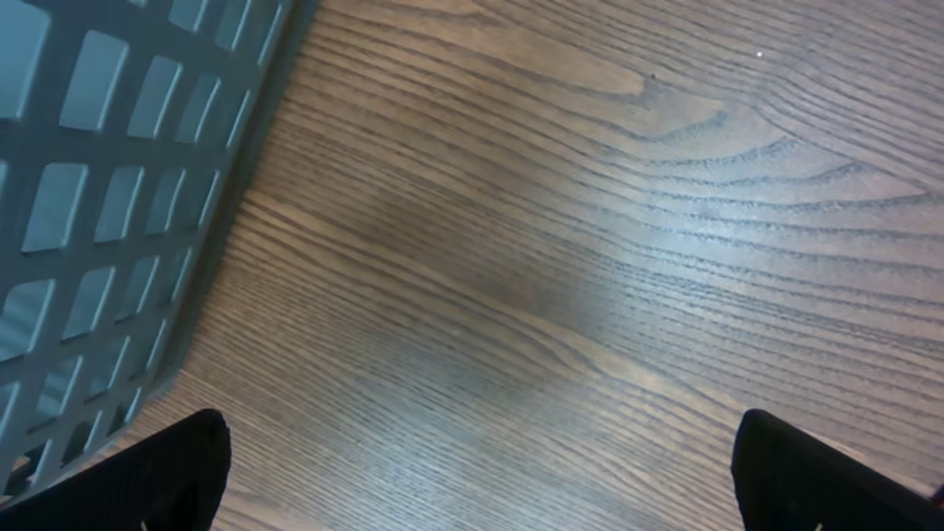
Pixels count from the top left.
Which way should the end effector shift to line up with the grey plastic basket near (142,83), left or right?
left

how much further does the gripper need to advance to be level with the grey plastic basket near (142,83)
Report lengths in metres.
0.083 m

